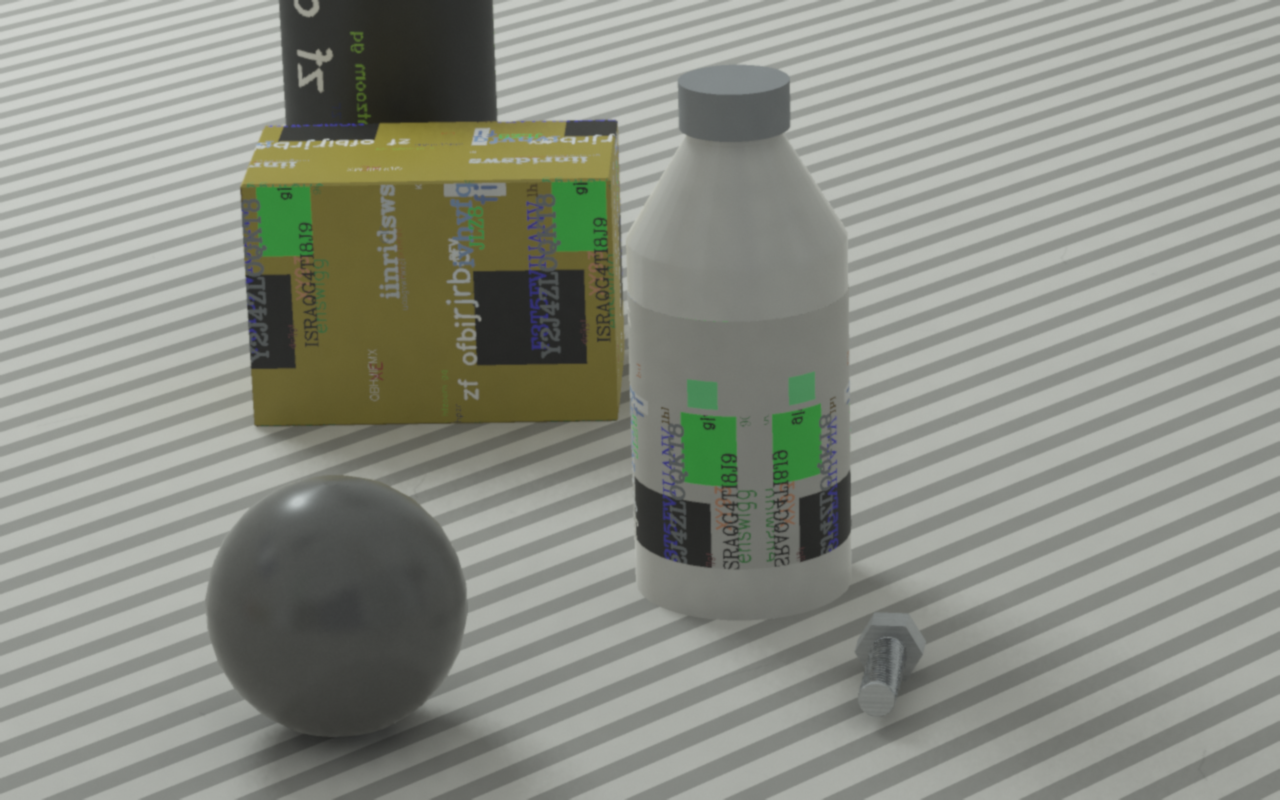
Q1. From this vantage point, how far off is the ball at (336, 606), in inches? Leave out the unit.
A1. 42.0

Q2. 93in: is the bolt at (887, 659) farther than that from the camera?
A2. No.

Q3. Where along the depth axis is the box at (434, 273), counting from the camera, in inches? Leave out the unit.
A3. 51.5

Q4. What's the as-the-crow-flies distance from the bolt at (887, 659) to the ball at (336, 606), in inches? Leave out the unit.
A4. 5.8

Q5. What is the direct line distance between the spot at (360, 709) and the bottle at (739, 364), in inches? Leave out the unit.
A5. 5.7

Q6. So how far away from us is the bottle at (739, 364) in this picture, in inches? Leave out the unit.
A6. 45.2

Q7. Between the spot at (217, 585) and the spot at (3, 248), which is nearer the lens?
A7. spot at (217, 585)

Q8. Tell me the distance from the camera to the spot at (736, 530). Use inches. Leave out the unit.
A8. 45.8

